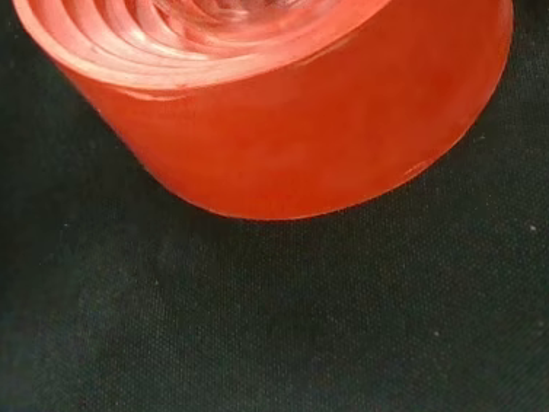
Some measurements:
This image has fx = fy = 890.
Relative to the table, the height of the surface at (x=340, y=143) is 0.8 inches.
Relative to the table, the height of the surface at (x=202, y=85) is 1.9 inches.
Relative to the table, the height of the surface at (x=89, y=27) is 1.5 inches.
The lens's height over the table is 6.1 inches.
